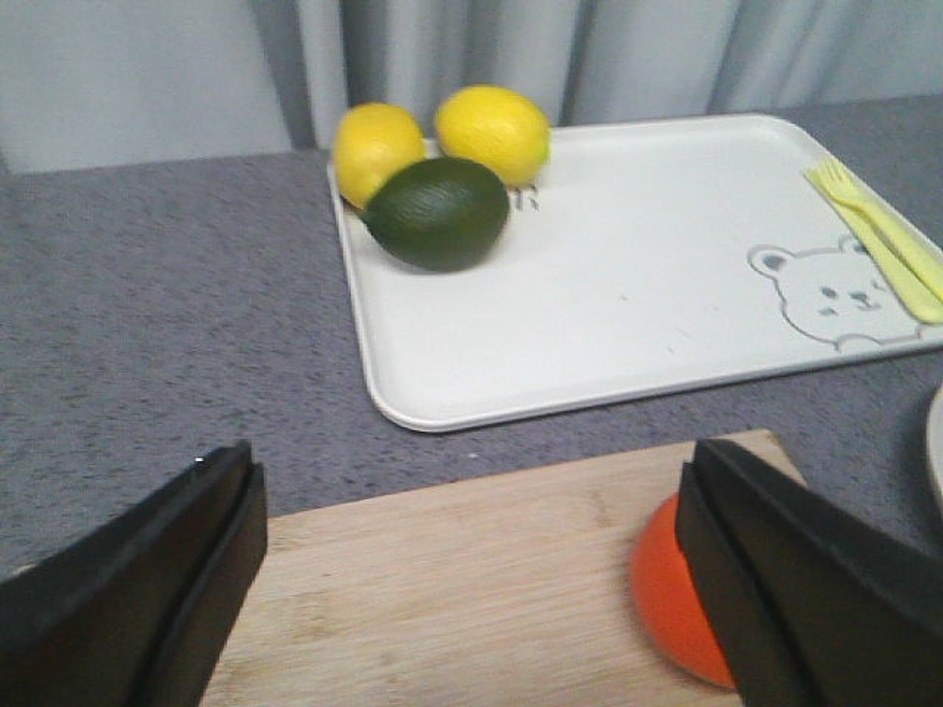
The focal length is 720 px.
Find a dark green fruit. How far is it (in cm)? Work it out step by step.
Pixel: (438, 214)
Endpoints: (396, 258), (487, 168)
Apparent span = sqrt((487 - 396)^2 + (258 - 168)^2) = 128 px
Physical span: about 7.5 cm
Depth = focal length * physical span / apparent span = 720 * 7.5 / 128 = 42.2 cm
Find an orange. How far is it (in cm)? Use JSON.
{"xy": [671, 597], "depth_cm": 25.1}
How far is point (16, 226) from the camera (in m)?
0.459
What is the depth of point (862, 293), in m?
0.453
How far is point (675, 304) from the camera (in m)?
0.436
